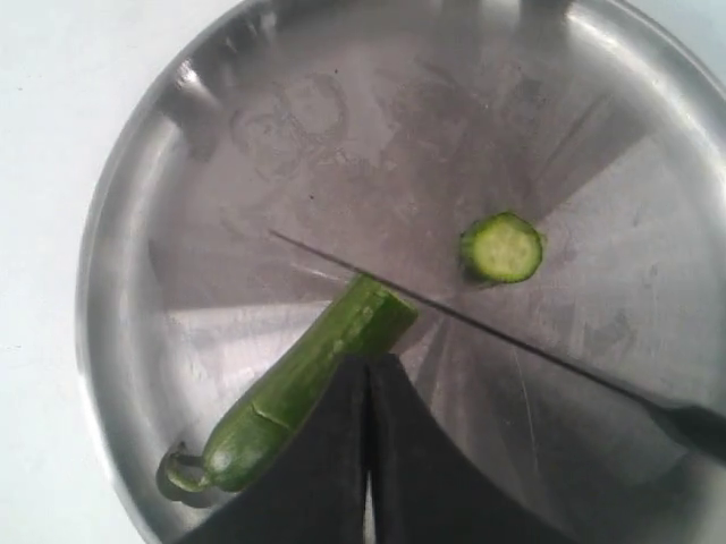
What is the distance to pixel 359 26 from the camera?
23.6 centimetres

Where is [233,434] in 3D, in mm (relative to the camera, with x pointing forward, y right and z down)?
(177, -40, 59)

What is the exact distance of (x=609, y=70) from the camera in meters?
0.242

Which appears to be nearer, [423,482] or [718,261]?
[423,482]

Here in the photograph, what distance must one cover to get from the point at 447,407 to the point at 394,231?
0.228ft

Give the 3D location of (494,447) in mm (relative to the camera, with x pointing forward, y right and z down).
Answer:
(208, 49, 74)

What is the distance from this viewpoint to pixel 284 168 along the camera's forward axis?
0.724 ft

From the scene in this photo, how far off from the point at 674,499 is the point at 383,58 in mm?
204

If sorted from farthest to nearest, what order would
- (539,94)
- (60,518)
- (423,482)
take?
(539,94) → (60,518) → (423,482)

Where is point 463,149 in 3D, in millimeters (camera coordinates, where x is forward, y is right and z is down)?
(228, 42, -40)

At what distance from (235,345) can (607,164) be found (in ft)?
0.547

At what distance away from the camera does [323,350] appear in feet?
0.610

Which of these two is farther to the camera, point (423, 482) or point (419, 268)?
point (419, 268)

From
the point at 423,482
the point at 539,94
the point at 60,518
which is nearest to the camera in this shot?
the point at 423,482

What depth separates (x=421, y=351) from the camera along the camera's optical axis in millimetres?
212

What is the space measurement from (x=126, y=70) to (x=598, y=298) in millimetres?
209

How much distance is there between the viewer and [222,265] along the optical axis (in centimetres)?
21.2

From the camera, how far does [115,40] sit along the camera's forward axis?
9.02 inches

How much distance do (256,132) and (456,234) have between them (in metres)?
0.088

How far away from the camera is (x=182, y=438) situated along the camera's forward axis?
0.202 meters

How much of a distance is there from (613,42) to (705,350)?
0.134 metres

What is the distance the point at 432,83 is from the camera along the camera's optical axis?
0.234 metres
